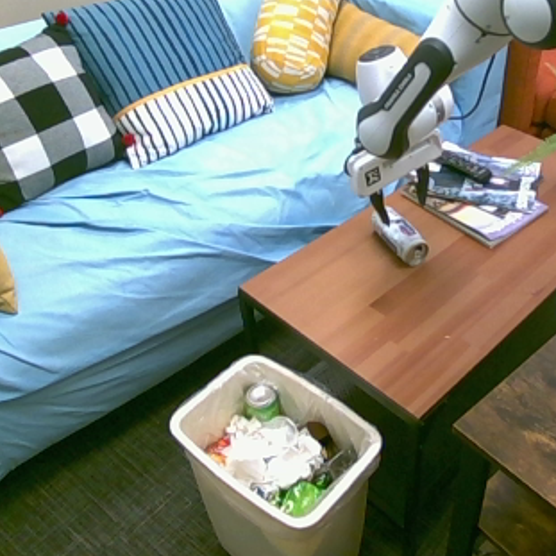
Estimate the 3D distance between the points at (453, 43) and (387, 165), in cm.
36.8
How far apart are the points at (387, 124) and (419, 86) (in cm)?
9.3
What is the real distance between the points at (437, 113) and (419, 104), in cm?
11.7
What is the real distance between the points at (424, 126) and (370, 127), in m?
0.088
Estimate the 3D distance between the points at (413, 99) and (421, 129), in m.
0.097
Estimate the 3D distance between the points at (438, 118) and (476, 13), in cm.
24.1
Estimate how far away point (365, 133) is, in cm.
111.1
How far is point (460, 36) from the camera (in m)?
0.957
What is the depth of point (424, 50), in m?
0.980
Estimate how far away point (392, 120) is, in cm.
107.2
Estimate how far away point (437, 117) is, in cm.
114.2
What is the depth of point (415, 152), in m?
1.316
